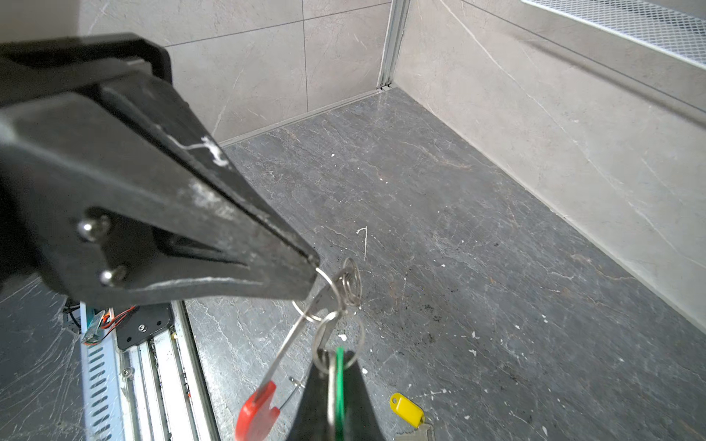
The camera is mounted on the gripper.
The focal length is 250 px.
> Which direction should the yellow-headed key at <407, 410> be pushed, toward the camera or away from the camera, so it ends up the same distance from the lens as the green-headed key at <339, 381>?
Toward the camera
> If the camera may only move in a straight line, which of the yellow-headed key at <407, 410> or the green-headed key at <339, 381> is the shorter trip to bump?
The green-headed key
